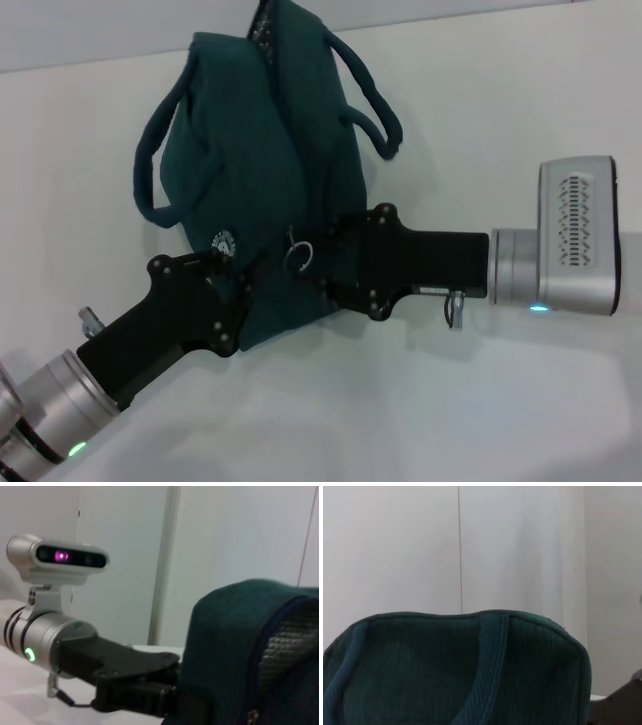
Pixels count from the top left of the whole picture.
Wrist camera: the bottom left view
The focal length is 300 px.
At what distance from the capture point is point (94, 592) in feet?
3.62

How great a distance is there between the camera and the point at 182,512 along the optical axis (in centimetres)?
104.2

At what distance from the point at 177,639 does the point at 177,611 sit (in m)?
0.10

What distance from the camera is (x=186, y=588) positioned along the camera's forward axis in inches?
39.43

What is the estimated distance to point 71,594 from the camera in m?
1.09

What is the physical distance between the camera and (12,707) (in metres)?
0.39

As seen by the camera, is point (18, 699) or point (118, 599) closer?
point (18, 699)

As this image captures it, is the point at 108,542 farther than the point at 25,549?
Yes

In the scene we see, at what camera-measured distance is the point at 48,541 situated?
0.878 feet

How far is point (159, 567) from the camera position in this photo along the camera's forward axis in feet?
3.74

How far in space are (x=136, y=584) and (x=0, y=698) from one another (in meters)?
0.76

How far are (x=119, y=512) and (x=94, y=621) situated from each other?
1.328 feet

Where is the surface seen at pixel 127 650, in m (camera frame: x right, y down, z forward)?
(-0.029, 0.037, 0.253)

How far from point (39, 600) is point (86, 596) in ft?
2.70

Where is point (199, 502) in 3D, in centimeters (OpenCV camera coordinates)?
(11.3, -32.2, 94.5)

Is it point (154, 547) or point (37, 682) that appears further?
point (154, 547)

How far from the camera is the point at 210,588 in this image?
2.865 feet
